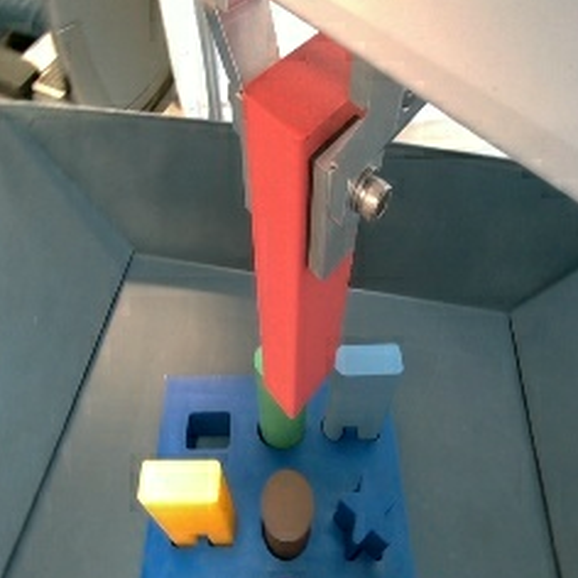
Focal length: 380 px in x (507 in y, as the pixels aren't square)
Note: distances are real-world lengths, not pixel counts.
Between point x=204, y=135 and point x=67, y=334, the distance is 24cm.
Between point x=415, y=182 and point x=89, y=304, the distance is 41cm.
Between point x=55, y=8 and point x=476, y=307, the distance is 97cm.
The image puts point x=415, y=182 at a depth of 43cm.
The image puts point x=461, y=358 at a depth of 47cm.
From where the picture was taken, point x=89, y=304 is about 47cm away.
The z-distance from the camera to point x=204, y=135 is 44cm.
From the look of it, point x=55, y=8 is 84cm from the camera.
